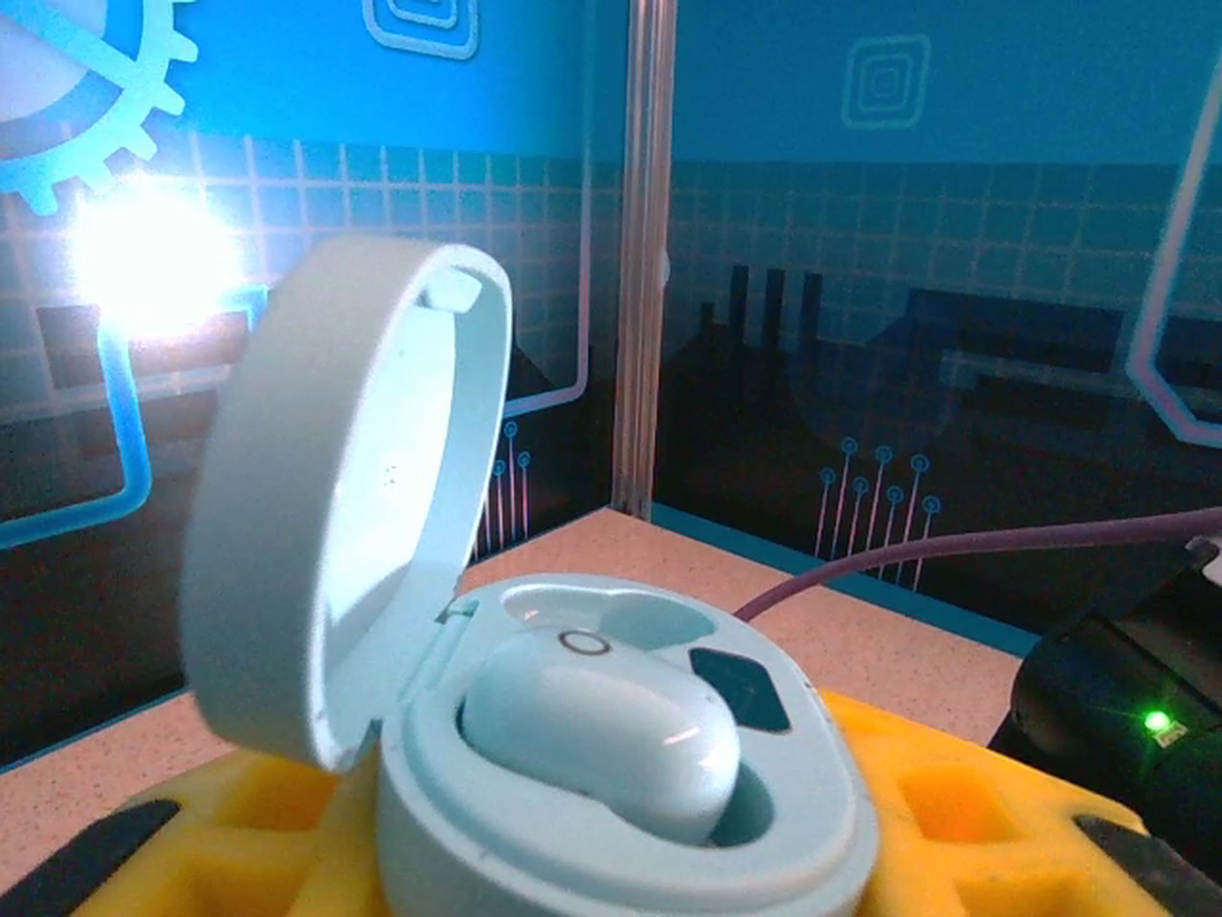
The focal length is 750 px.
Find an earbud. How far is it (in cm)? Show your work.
Location: (579, 711)
Edge pixels: (482, 668), (733, 780)
Size in pixels = sqrt((733 - 482)**2 + (780 - 668)**2) = 275 px
True size ~ 2.1 cm
Depth = focal length * true size / size in pixels = 750 * 2.1 / 275 = 5.7 cm
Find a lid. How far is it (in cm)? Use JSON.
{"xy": [281, 558], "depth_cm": 4.5}
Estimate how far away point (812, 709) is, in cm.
6.7
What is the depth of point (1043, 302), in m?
0.625
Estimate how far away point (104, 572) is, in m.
0.528
